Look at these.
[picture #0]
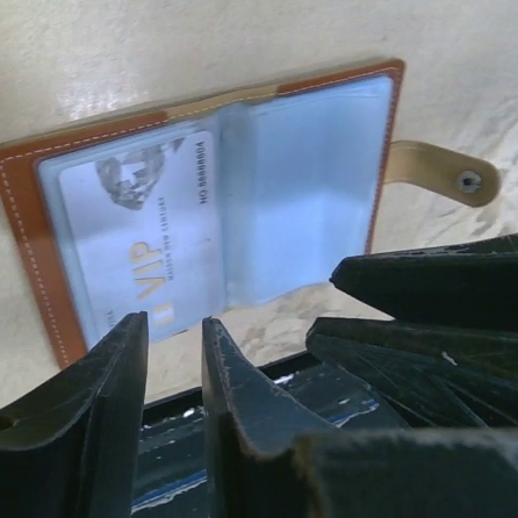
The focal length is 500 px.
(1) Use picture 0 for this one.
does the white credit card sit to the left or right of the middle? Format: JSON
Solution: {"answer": "left"}
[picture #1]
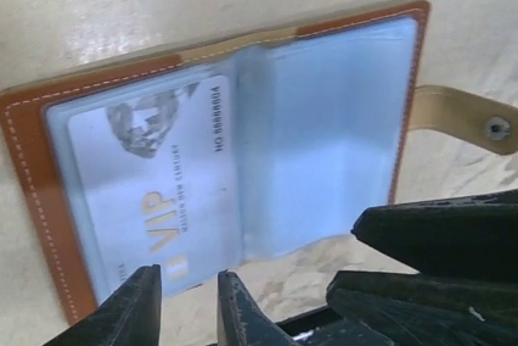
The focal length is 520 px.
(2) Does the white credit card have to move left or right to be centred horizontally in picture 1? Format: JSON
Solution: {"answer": "right"}
